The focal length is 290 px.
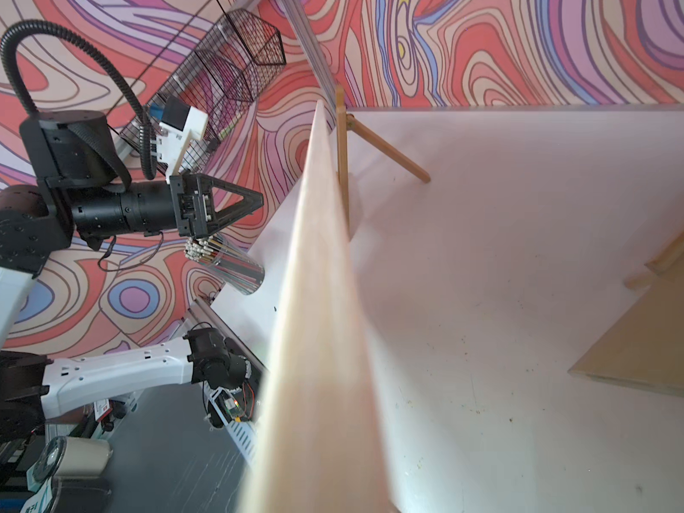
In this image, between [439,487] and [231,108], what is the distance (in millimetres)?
834

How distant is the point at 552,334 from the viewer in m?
0.424

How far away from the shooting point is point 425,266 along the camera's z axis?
548 millimetres

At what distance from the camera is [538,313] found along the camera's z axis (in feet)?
1.451

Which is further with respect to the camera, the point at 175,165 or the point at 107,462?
the point at 107,462

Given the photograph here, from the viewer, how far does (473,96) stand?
727 millimetres

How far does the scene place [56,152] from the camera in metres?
0.262

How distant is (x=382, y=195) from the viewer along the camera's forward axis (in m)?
0.677

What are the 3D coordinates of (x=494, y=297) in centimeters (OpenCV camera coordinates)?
(23.8, 6.1, 47.4)

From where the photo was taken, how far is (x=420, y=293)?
0.525m

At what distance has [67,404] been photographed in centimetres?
37.7

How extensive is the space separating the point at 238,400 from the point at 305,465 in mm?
569

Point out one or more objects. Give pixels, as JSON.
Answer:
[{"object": "small wooden easel", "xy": [343, 146]}, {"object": "large pale wooden board", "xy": [314, 311]}]

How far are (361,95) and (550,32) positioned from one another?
19.58 inches

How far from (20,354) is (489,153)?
85.6cm

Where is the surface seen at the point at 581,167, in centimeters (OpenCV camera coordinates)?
(40.1, -14.0, 52.0)

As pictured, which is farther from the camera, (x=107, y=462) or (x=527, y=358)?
(x=107, y=462)

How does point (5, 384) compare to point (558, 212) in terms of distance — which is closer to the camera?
point (5, 384)
